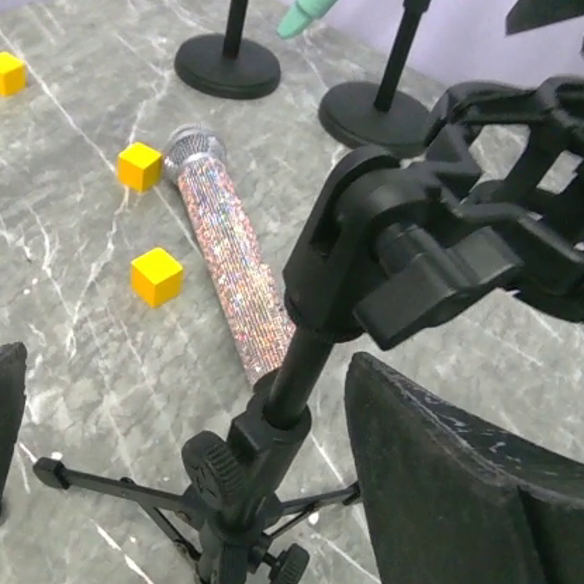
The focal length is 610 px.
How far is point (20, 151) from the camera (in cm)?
49.8
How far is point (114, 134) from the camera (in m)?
0.530
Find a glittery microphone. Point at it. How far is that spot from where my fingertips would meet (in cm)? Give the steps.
Where the fingertips would meet: at (184, 361), depth ~ 14.9 cm
Glittery microphone: at (196, 152), depth ~ 45.6 cm
Ahead = object depth - fingertip depth = 45.6 - 14.9 = 30.7 cm
Right of the fingertips ~ -0.4 cm
Down from the fingertips ~ -12.0 cm
Total distance = sqrt(ahead**2 + right**2 + down**2) = sqrt(30.7**2 + (-0.4)**2 + (-12.0)**2) = 33.0 cm
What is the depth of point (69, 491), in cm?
31.7
